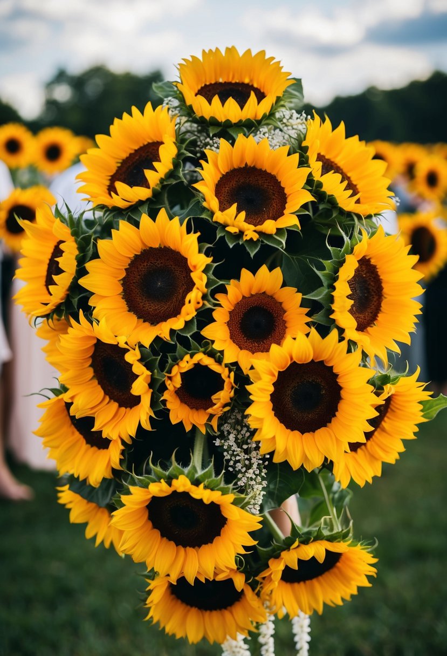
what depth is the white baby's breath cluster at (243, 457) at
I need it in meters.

Somewhere near 0.968 meters.

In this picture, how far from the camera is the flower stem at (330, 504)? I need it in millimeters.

1064 millimeters from the camera.

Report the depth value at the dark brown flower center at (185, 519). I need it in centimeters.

The depth is 96.4 centimeters.

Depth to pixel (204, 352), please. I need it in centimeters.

I'd say 93.6 centimeters.

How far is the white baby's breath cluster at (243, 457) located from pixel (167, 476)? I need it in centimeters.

~8.1 centimeters

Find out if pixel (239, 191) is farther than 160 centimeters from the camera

no

